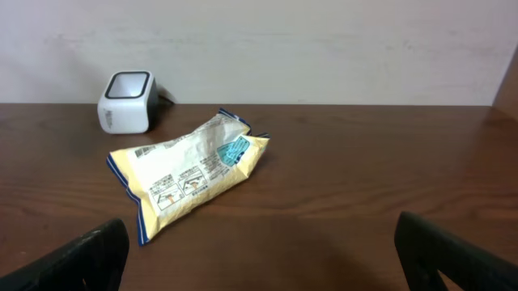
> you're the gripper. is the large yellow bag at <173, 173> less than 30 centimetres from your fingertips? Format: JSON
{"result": true}
